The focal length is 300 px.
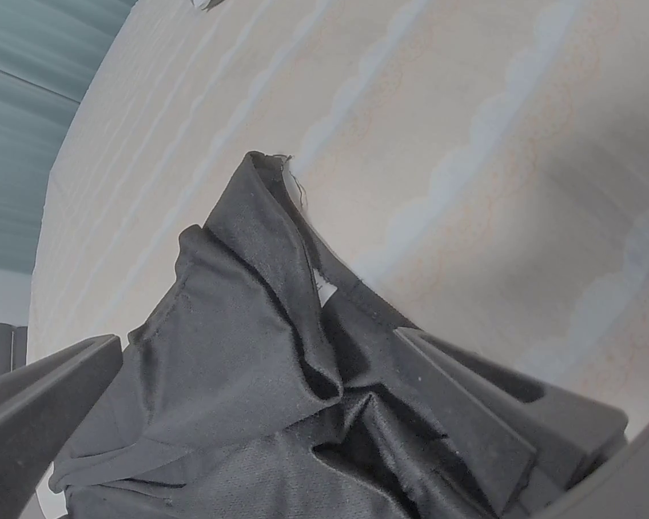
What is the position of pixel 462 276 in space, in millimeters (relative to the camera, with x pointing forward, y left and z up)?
(118, -54, -8)

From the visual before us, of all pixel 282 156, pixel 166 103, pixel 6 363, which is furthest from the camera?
pixel 6 363

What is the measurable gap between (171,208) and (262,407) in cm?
19.2

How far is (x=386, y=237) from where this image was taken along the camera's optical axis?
0.14 metres

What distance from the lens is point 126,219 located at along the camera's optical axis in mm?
296

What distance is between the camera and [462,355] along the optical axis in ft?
0.36

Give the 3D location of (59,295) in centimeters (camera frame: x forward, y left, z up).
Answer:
(45.0, 51.5, -10.3)

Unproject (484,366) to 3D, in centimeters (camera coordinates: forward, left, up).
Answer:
(10.3, -5.7, -3.9)

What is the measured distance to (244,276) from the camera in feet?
0.52

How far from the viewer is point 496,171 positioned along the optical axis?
112 millimetres

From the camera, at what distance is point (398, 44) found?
13.7 cm

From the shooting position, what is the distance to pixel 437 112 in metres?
0.13

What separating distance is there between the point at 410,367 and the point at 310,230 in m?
0.08

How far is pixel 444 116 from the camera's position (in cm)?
12.5

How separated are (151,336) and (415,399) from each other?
0.19 m

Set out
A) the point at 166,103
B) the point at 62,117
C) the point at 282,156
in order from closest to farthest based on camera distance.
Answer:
the point at 282,156
the point at 166,103
the point at 62,117

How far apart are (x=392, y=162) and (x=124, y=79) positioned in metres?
0.63

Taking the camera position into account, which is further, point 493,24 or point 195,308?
point 195,308

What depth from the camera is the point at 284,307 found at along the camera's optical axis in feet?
0.48

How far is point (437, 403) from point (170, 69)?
429mm

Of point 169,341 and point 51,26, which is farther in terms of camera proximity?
point 51,26

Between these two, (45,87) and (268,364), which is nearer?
(268,364)

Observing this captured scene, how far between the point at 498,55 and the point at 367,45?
7.5 centimetres
